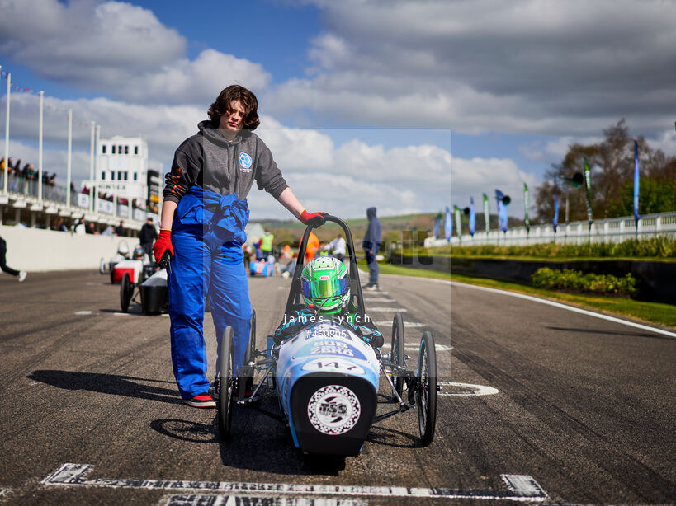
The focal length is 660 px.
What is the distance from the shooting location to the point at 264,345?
24.9ft

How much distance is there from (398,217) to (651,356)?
360 centimetres

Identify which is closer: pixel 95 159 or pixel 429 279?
pixel 429 279

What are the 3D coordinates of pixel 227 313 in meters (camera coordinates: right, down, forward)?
(-0.78, 0.43, 4.65)

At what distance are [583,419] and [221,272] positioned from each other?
2.76 metres

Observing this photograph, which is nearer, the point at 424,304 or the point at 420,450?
the point at 420,450

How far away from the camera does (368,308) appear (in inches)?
488

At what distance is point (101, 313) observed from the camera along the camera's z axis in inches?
417

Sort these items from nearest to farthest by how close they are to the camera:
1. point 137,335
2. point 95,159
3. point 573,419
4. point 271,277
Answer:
point 573,419
point 137,335
point 271,277
point 95,159

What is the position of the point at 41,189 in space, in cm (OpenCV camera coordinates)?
(-1609, -347, 3554)

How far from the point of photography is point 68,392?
5.07 m

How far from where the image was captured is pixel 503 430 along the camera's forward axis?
435 cm

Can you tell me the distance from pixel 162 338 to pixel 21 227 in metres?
19.8

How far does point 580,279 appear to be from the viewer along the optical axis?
17.6 metres

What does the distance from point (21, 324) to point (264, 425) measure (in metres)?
5.92

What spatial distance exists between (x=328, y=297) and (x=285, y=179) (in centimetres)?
99

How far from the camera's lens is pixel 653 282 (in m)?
14.7

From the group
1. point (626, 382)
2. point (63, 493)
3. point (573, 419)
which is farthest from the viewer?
point (626, 382)

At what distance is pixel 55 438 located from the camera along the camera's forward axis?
12.7 ft

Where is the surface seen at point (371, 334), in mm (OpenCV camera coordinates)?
(227, 546, 4430)

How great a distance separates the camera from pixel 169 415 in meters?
4.51

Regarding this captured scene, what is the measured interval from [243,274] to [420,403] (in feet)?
5.04

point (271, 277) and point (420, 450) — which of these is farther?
point (271, 277)
